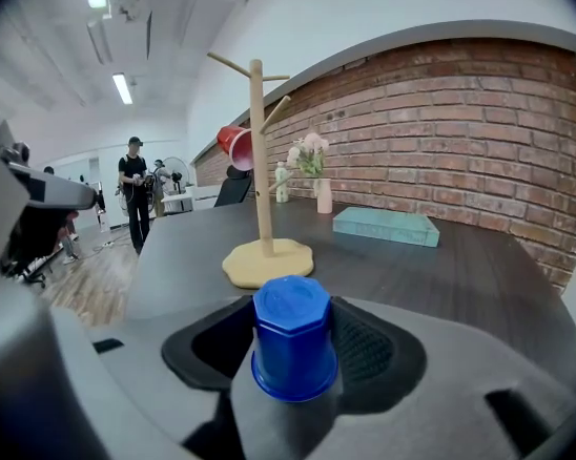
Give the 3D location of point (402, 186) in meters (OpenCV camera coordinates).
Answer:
(0.454, -0.167, 0.531)

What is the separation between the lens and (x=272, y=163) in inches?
45.16

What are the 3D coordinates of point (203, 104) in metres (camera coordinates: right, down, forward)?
(-1.370, -1.994, 1.911)

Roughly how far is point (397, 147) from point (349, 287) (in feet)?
1.98

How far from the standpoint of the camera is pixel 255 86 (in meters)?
0.18

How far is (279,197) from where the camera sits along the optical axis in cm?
85.2

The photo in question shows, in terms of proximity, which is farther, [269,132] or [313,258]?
[269,132]

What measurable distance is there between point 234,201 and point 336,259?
1.09m

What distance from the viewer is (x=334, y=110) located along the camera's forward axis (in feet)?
2.13

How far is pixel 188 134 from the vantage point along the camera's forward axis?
3.31m

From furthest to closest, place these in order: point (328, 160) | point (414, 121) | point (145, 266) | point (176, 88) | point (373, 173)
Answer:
point (176, 88) > point (328, 160) > point (373, 173) > point (414, 121) > point (145, 266)

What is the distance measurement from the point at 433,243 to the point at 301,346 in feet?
1.21

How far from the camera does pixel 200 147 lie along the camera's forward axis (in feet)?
7.98

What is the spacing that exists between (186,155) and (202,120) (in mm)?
2263

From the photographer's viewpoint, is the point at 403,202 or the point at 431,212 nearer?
the point at 431,212

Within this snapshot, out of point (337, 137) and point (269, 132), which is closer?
point (337, 137)

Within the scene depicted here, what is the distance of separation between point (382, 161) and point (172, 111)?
5.36 metres

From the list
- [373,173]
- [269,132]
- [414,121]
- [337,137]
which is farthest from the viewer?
[269,132]

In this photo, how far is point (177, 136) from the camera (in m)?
3.45

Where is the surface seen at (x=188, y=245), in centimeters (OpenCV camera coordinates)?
(-24.9, 4.1, 36.0)

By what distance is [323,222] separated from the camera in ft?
1.62

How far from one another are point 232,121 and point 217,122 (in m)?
0.54

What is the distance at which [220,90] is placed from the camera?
1.34 m
